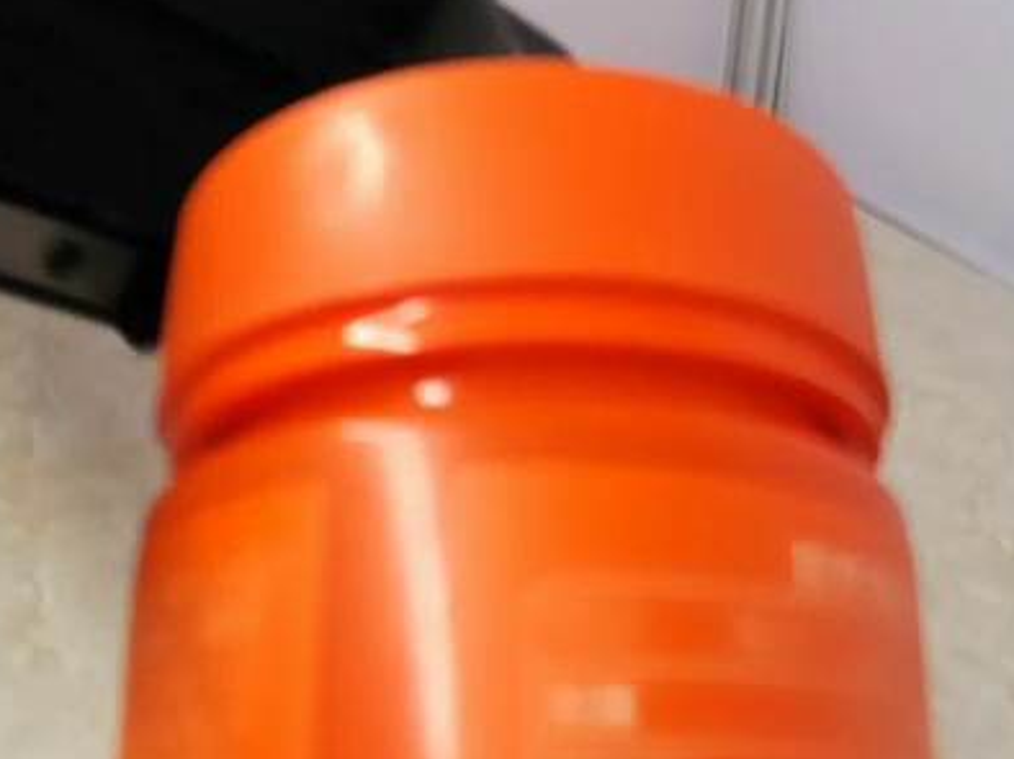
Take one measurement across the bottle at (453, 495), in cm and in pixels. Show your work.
Real size ≈ 4.3 cm
Edges: (163, 495), (889, 495)
Size in the image = 889 - 163 = 726 px
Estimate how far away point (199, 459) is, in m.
0.077
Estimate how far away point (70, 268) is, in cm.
16.3
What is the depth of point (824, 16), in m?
0.934
